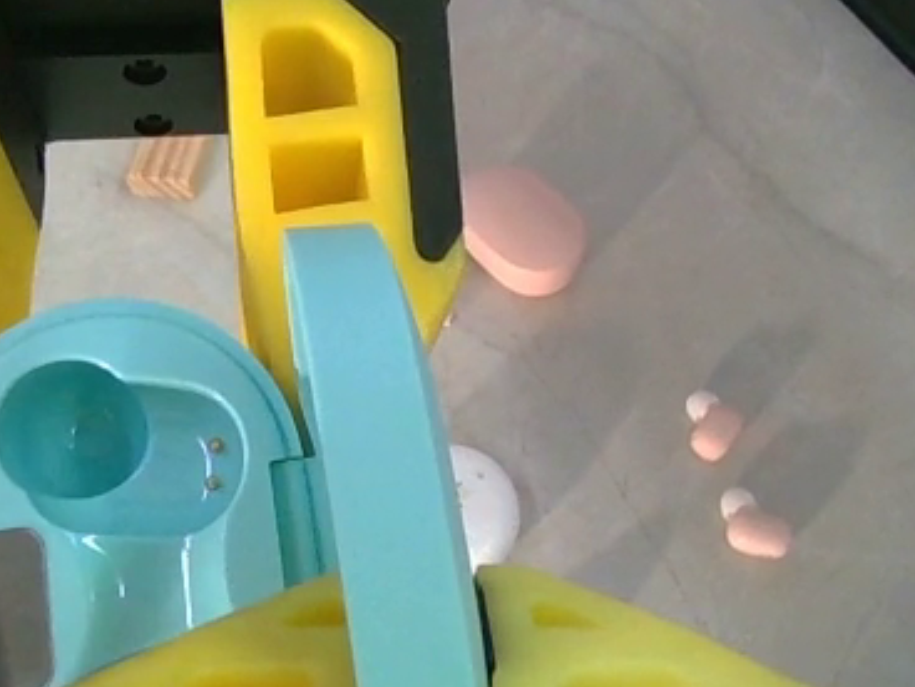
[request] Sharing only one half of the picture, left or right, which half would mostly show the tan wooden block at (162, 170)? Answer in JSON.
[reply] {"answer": "left"}
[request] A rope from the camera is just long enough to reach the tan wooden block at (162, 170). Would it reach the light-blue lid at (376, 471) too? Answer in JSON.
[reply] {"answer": "yes"}
